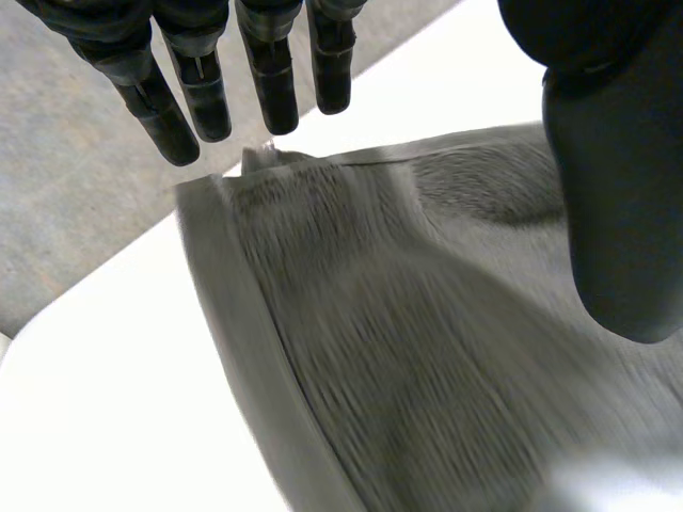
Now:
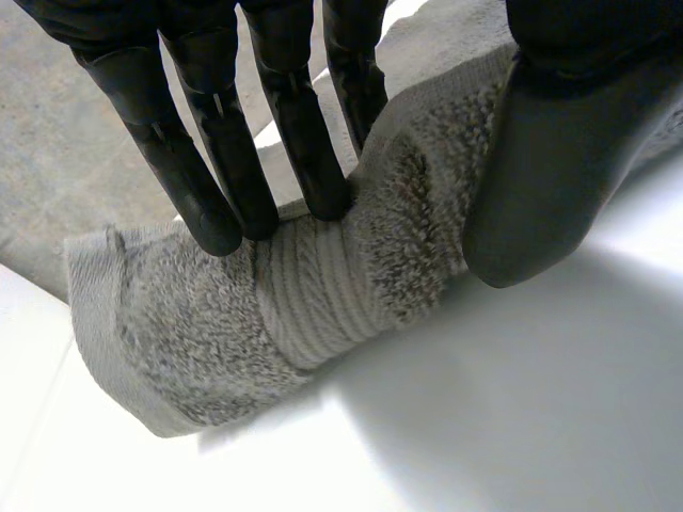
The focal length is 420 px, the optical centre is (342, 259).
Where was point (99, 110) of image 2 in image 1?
[61, 125]
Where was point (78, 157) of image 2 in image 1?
[28, 171]
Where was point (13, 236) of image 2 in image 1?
out of view
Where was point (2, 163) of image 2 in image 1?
out of view
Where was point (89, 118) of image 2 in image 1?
[47, 132]
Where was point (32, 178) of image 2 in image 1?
out of view
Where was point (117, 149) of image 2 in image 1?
[75, 168]
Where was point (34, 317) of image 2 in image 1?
out of view
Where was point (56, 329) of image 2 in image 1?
out of view
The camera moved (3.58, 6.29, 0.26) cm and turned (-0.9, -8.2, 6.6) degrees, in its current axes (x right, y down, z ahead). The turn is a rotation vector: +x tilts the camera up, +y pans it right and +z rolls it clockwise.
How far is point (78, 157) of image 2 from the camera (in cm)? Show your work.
Same point in image 1: (28, 171)
Lens distortion: small
Without the rotation = (28, 171) rotated by (0.9, 8.2, -6.6) degrees = (105, 203)
Disparity in y = 203 - 157 = 46 px
Pixels from centre = 203 - 259 = -56 px
Depth = (focal length * move down - pixels from centre * move ahead) / disparity = (420 * 6.29 - (-56) * 0.26) / 46 = (2641.8 - (-14.56)) / 46 = 2656.36 / 46 = 57.7 cm
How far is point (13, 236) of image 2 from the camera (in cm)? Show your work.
Same point in image 1: out of view, so can't triangulate
Depth by eye ~ 57.5 cm
